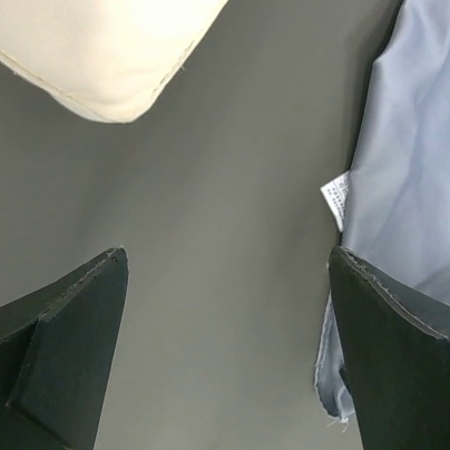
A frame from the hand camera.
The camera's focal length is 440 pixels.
**Question:** How far left or right of the fingertips is the cream fabric near [96, 17] (centimeters)? Answer in JSON. Count right as positive.
**Answer:** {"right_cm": -5.8}

**Question:** Forward gap along the gripper's axis between gripper tips and the cream fabric near [96, 17] (centimeters)? Answer in JSON.
**Answer:** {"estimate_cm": 10.3}

